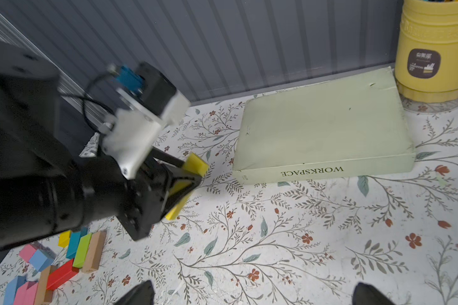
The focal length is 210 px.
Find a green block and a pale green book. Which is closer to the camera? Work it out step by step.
Green block: at (83, 244), depth ≈ 44.9 cm
Pale green book: at (325, 130), depth ≈ 34.6 cm
Compare the depths: 34.6 < 44.9
Closer to the camera: pale green book
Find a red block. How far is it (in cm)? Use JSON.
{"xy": [66, 271], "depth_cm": 42.5}
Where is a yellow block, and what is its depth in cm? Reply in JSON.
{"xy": [199, 164], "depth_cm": 29.8}
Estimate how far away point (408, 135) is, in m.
0.289
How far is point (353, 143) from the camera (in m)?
0.314
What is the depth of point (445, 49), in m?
0.262
